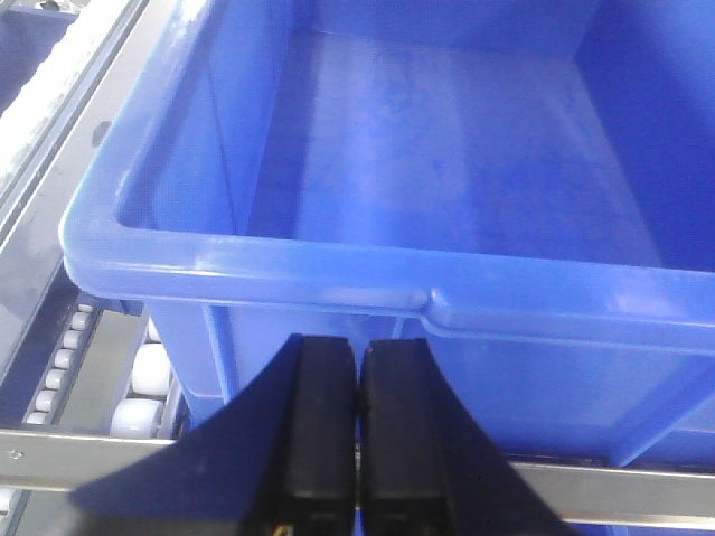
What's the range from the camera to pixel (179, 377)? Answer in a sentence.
The camera sees pixel (179, 377) at a depth of 25.6 centimeters.

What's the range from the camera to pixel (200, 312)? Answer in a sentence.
The camera sees pixel (200, 312) at a depth of 20.7 centimeters.

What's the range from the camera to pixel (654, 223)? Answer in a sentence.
The camera sees pixel (654, 223) at a depth of 43.3 centimeters.

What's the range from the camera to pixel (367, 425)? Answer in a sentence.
The camera sees pixel (367, 425) at a depth of 9.1 centimeters.

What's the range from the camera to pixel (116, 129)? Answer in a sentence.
The camera sees pixel (116, 129) at a depth of 21.1 centimeters.

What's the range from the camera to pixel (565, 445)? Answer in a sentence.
The camera sees pixel (565, 445) at a depth of 29.9 centimeters.

